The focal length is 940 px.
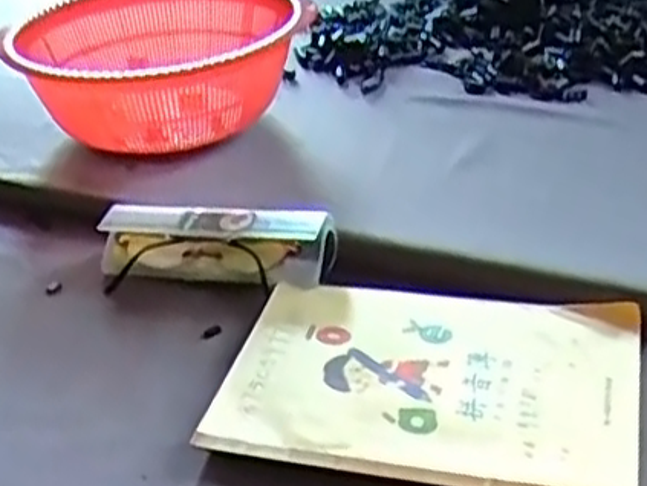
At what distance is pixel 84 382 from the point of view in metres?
0.531

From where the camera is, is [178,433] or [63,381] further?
[63,381]

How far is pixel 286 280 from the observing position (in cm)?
60.8

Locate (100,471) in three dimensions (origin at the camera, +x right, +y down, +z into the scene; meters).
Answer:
(-0.113, 0.116, 0.472)

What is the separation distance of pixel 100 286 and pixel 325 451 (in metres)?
0.230

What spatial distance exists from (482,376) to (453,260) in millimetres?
106

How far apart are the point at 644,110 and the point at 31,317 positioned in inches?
20.08

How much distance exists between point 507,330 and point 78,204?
335 millimetres

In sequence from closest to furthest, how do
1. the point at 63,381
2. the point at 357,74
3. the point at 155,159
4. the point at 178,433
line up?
the point at 178,433 < the point at 63,381 < the point at 155,159 < the point at 357,74

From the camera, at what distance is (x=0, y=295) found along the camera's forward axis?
61.6 cm

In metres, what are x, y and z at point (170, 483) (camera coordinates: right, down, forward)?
(-0.075, 0.118, 0.457)

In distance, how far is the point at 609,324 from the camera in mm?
515

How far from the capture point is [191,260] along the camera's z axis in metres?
0.613

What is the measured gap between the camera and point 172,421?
0.496 m

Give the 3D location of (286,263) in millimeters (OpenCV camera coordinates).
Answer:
(-24, 13, 609)

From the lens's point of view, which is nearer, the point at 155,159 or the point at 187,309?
the point at 187,309

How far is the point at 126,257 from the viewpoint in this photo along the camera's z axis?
2.066 ft

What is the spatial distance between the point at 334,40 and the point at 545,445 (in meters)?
0.552

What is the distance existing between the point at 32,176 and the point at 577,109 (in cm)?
43.9

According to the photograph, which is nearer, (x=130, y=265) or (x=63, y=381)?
(x=63, y=381)

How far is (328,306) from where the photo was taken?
0.554 meters

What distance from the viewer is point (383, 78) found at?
0.850 m

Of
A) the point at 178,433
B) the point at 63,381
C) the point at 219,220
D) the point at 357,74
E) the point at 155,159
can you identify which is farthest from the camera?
the point at 357,74
